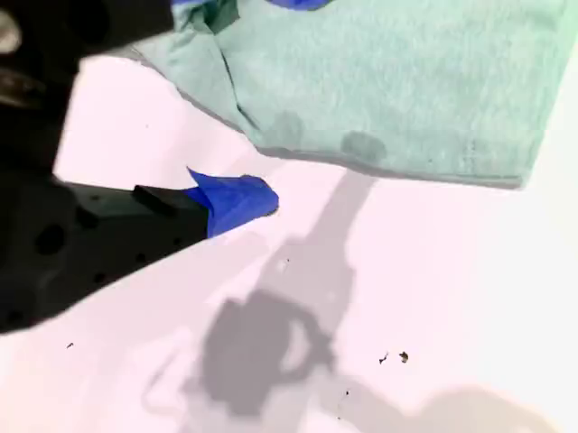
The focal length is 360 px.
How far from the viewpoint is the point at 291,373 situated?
121 mm

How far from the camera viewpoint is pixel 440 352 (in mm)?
96

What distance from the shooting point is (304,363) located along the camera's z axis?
0.118 meters

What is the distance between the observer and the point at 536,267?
88 millimetres

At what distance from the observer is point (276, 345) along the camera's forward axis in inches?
4.95

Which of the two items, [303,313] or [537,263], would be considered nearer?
[537,263]

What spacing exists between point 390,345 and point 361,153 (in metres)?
0.060

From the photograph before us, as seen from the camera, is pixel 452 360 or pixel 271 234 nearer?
pixel 452 360

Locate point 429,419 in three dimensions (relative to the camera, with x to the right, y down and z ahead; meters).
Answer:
(0.037, 0.053, 0.095)

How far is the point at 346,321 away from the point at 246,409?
52mm

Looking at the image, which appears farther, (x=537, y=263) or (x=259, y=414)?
(x=259, y=414)

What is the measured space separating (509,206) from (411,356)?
4.9cm

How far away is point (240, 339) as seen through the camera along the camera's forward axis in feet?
0.443

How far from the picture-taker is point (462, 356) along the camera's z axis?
0.093m

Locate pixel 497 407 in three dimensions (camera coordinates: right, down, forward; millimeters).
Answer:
(51, 46, 87)

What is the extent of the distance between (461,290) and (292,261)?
0.184 ft

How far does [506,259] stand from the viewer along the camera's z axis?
9.2 cm

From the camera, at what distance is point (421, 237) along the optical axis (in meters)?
0.104

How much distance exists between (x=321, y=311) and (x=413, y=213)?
4.4cm

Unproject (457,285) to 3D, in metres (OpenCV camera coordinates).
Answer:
(0.045, 0.018, 0.097)
